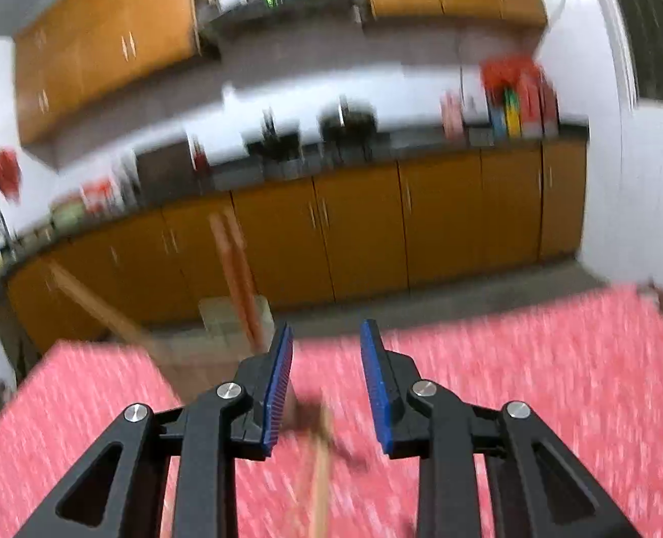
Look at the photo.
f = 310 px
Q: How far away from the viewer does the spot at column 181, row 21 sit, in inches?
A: 43.5 in
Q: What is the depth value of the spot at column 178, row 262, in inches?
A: 58.0 in
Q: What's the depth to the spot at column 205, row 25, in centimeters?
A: 110.7 cm
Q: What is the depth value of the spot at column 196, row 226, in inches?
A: 54.9 in
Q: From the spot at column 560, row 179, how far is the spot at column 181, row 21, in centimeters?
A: 218.8 cm
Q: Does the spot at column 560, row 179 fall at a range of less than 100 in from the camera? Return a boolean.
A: True
